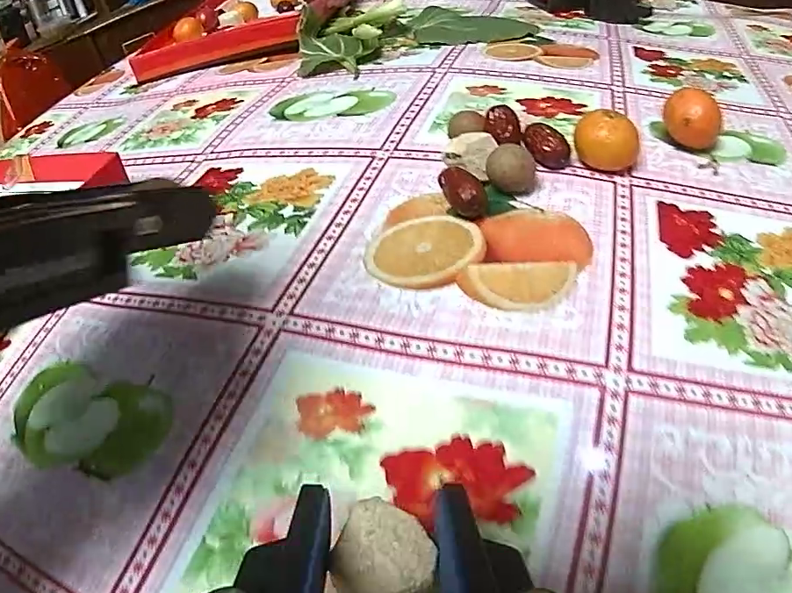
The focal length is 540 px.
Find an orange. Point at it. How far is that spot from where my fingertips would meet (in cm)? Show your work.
Where the fingertips would meet: at (382, 515), depth ≈ 12.9 cm
Orange: at (426, 253), depth ≈ 21.3 cm
Forward = object depth − fingertip depth = 21.3 − 12.9 = 8.4 cm
Right of the fingertips ≈ 1.8 cm
Down from the fingertips ≈ -8.2 cm
Straight-line distance = √(forward² + right² + down²) = √(8.4² + 1.8² + (-8.2)²) = 11.9 cm
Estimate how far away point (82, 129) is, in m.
0.415
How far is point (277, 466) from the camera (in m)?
0.160
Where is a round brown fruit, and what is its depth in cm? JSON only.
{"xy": [543, 141], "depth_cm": 23.1}
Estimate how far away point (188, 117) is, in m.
0.363
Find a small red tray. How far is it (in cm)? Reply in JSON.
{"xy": [162, 54], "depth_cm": 43.6}
